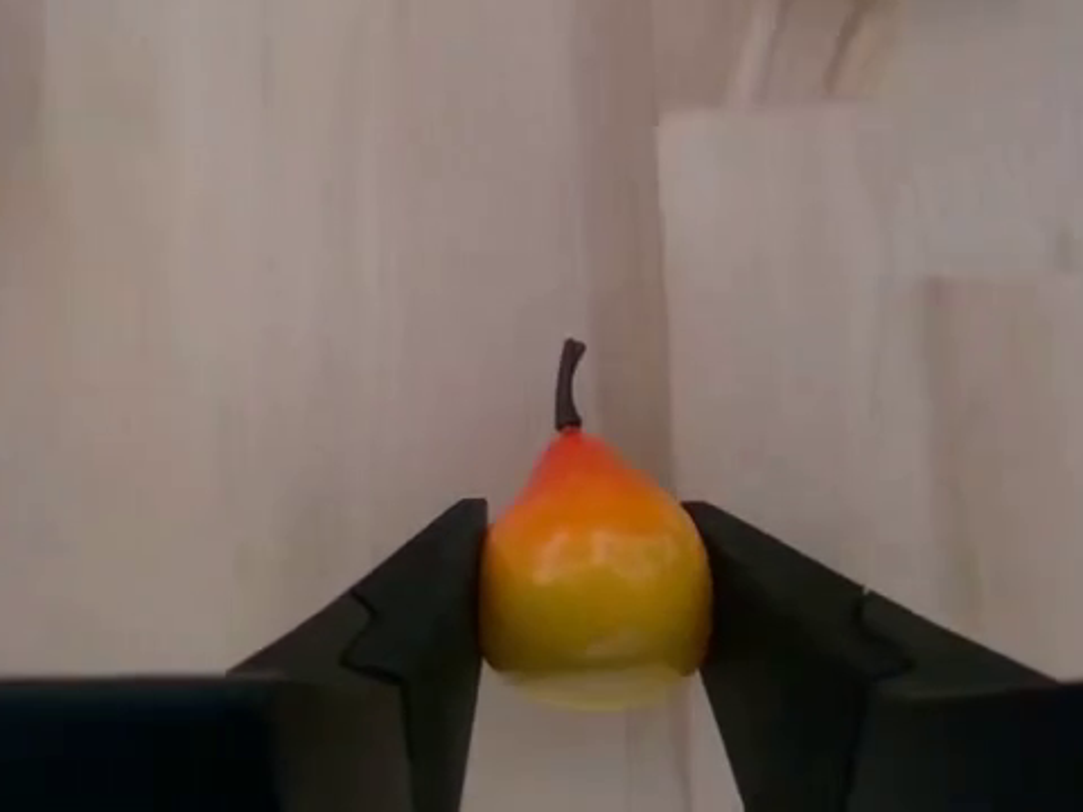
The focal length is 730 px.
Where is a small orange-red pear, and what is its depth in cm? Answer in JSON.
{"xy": [596, 567], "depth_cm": 8.3}
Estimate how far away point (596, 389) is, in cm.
13.4
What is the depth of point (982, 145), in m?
0.135
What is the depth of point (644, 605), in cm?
8.2
